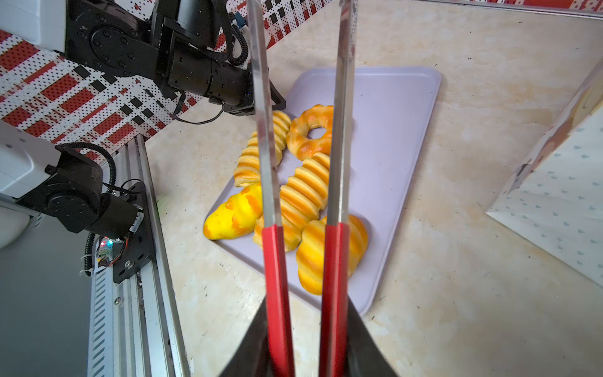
**Which way, and how far, should the hand shift sideways to be centered on the white paper bag at pixel column 554, row 195 in inches? Format: JSON Count left as positive.**
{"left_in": -7.5}

**Please report the distance between the lens and the white paper bag at pixel column 554, row 195. I need it in inches. Format: JSON**
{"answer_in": 6.2}

**Tool frame: the white paper bag at pixel column 554, row 195's up/down offset from the tool axis in inches? Format: JSON Positive means down.**
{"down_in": -0.3}

